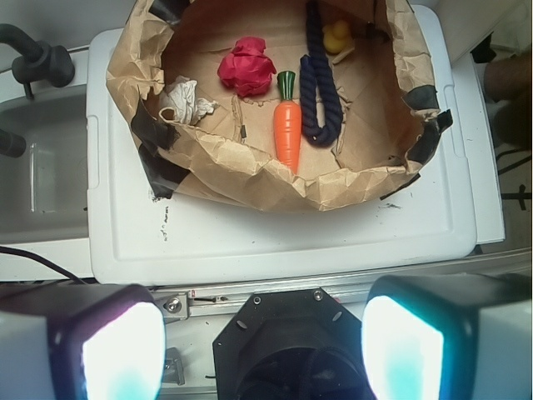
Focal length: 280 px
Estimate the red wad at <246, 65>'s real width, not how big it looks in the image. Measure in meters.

0.050 meters, roughly.

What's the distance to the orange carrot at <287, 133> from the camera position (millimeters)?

Its depth is about 275 millimeters.

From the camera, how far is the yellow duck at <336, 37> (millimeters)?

Around 285 millimeters.

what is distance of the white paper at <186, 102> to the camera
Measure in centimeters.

Approximately 25.7 centimeters.

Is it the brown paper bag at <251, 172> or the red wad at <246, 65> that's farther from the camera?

The red wad, it's more distant.

